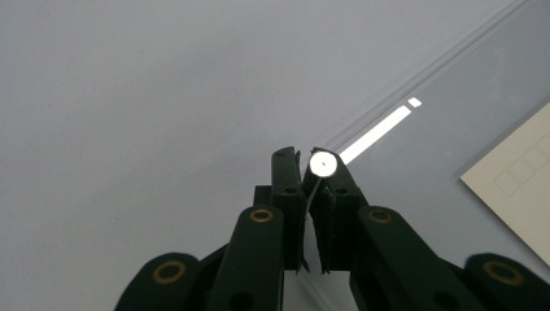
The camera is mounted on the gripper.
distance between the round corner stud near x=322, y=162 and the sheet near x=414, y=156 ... 7.0 cm
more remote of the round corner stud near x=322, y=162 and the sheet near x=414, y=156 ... The sheet
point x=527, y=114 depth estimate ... 14.2 cm
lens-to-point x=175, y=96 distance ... 14.7 cm
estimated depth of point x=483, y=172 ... 13.1 cm
